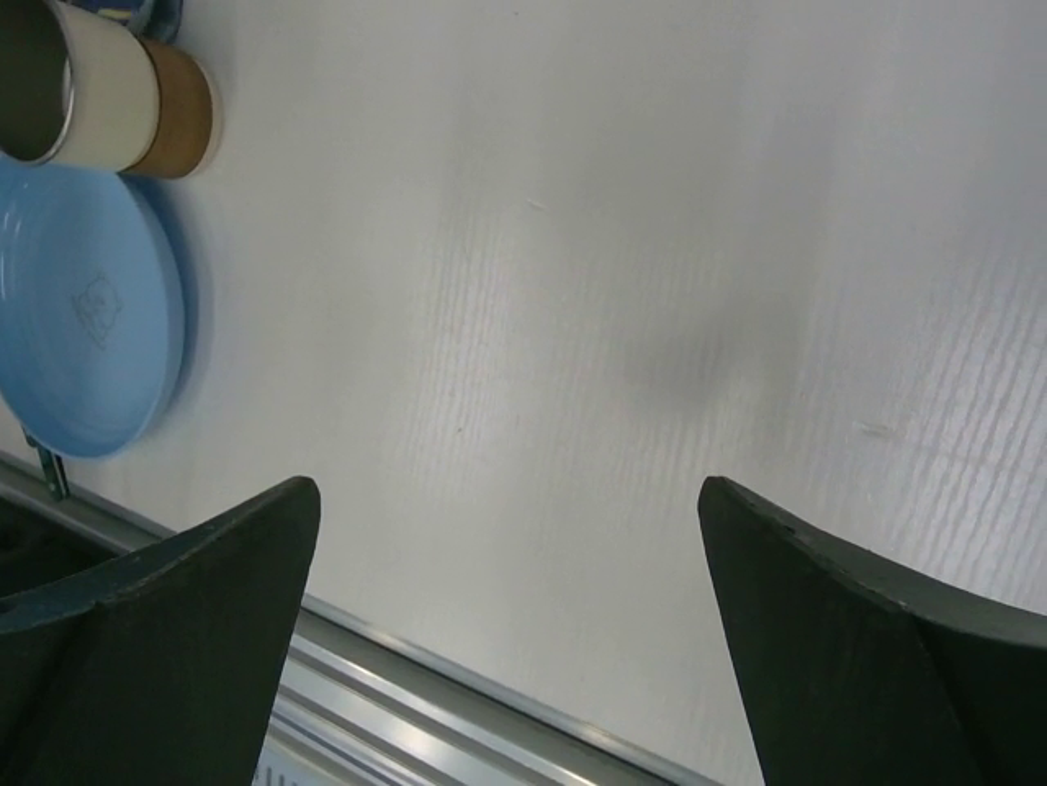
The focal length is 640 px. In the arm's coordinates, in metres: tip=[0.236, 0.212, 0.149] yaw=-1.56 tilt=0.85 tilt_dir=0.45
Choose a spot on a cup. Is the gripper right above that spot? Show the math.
Cup: at (95, 97)
Spot straight below the gripper: (649, 411)
Error right in the picture ~ -0.250 m
Error up in the picture ~ 0.139 m
Picture right, in the arm's axes = (cos(yaw), sin(yaw)) = (cos(-1.56), sin(-1.56)) = (0.011, -1.000)
Picture up, in the arm's axes = (-sin(yaw), cos(yaw)) = (1.000, 0.011)
Move = error right * picture right + error up * picture up = -0.250 * (0.011, -1.000) + 0.139 * (1.000, 0.011) = (0.136, 0.252) m
Goal = tip + move = (0.236, 0.212) + (0.136, 0.252) = (0.372, 0.464) m
Length of the move = sqrt(0.136**2 + 0.252**2) = 0.286 m
Lined up (within 0.02 m)? 0.286 >= 0.02, so no
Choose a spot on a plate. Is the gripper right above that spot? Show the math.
Plate: at (92, 310)
Spot straight below the gripper: (649, 411)
Error right in the picture ~ -0.371 m
Error up in the picture ~ 0.040 m
Picture right, in the arm's axes = (cos(yaw), sin(yaw)) = (cos(-1.56), sin(-1.56)) = (0.011, -1.000)
Picture up, in the arm's axes = (-sin(yaw), cos(yaw)) = (1.000, 0.011)
Move = error right * picture right + error up * picture up = -0.371 * (0.011, -1.000) + 0.040 * (1.000, 0.011) = (0.036, 0.371) m
Goal = tip + move = (0.236, 0.212) + (0.036, 0.371) = (0.272, 0.583) m
Length of the move = sqrt(0.036**2 + 0.371**2) = 0.373 m
Lined up (within 0.02 m)? 0.373 >= 0.02, so no
